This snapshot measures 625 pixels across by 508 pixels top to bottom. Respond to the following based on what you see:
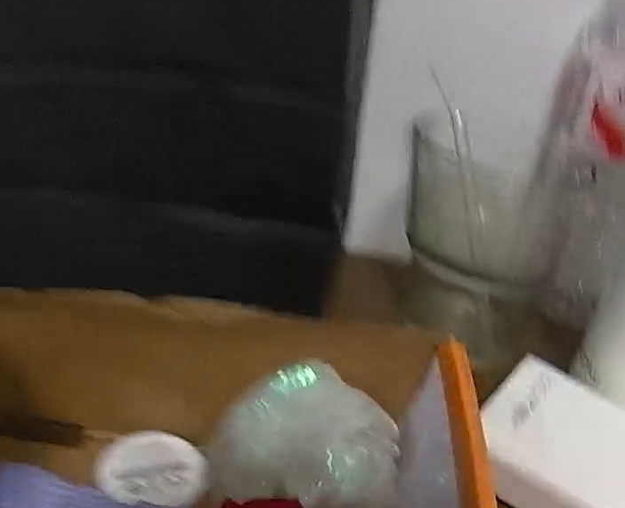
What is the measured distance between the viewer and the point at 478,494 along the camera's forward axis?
16.1cm

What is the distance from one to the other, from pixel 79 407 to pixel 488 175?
0.19 m

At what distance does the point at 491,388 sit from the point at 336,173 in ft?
0.42

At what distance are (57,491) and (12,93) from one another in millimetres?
187

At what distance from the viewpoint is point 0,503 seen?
19.7cm

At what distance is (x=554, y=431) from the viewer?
250mm

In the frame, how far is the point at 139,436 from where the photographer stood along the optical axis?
0.24m

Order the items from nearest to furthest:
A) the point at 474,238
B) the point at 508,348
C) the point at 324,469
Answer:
the point at 324,469 → the point at 474,238 → the point at 508,348

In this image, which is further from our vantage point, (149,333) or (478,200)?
(478,200)

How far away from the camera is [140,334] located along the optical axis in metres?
0.22

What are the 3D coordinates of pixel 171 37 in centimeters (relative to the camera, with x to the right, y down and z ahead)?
(-5.7, -9.3, 26.4)

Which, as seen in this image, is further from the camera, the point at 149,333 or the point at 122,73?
the point at 122,73

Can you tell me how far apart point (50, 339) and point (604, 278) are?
0.26 meters

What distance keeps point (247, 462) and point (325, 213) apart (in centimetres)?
12.9

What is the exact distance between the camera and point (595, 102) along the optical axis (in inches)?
12.35

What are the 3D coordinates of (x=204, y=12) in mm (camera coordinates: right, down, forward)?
(-42, -101, 256)

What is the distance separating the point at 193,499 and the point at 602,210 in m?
0.24

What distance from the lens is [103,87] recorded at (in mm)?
279

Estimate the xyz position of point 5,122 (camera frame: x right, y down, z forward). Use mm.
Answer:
(-144, -70, 293)

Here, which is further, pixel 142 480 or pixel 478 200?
pixel 478 200

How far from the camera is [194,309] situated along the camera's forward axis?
22.0 centimetres

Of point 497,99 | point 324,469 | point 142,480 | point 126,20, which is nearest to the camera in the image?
point 324,469

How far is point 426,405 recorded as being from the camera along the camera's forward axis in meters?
0.21
